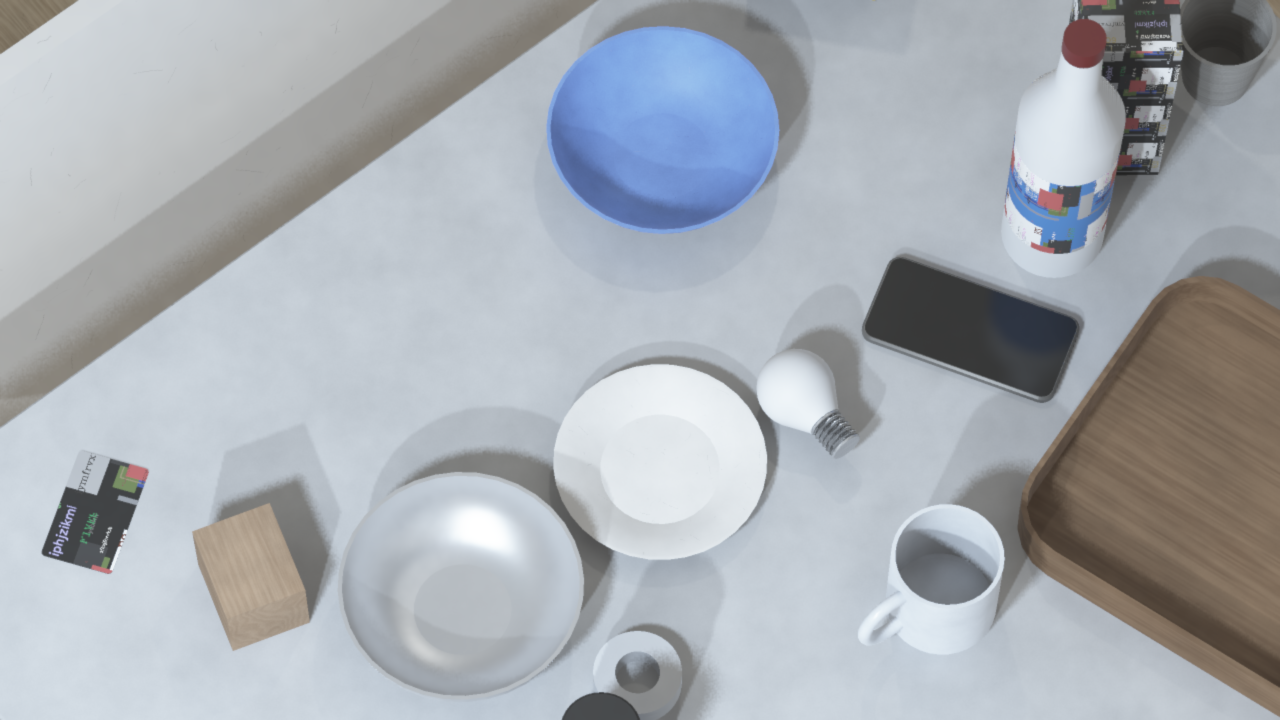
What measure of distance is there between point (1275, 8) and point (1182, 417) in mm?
1201

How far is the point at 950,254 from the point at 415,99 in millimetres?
533

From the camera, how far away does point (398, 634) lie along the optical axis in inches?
148.49

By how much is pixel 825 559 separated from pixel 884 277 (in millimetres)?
227

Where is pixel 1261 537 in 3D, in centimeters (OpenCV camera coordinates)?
(44.8, 12.8, 380.9)

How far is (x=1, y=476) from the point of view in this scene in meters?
3.829

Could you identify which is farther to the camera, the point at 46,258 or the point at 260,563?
the point at 46,258

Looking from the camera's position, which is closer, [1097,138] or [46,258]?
[1097,138]

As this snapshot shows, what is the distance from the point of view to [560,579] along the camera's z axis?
148.49 inches

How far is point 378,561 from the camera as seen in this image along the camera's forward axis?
12.407ft

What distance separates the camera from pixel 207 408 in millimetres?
3852

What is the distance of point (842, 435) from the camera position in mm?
3800

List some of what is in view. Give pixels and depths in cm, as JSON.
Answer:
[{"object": "cup", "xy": [1224, 47], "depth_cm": 397.6}]

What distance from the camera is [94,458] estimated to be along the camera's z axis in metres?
3.834

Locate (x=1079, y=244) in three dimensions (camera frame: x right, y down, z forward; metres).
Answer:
(0.321, -0.084, 3.856)

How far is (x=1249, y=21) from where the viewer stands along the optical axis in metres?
3.936

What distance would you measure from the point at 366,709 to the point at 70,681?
0.696 feet
